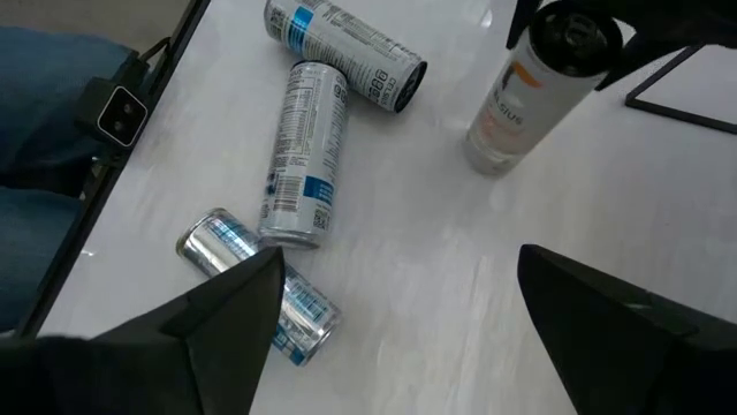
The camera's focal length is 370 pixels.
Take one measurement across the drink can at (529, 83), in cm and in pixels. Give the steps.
Physical span ≈ 5.5 cm
Edges: (504, 66), (569, 111)
Span in pixels = √((569 - 504)² + (111 - 66)²) = 79 px
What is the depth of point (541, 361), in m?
0.32
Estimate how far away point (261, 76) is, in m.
0.39
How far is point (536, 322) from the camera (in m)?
0.10
